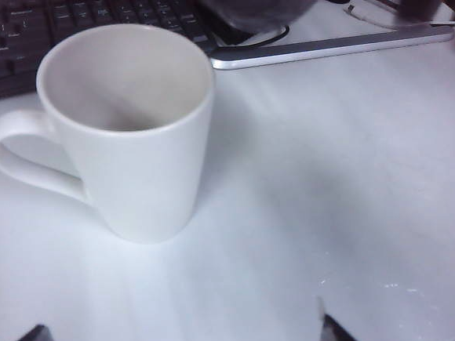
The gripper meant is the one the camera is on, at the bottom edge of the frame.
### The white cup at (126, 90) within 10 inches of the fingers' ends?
Yep

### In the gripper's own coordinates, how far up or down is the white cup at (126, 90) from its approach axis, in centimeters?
The gripper should go 2.5 centimeters up.

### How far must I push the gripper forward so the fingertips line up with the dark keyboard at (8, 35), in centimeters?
About 29.6 centimeters.

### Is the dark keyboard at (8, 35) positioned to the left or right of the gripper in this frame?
It's left for the dark keyboard at (8, 35).

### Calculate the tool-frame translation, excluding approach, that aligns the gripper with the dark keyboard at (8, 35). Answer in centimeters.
You'd move 19.0 centimeters left and 4.3 centimeters up.

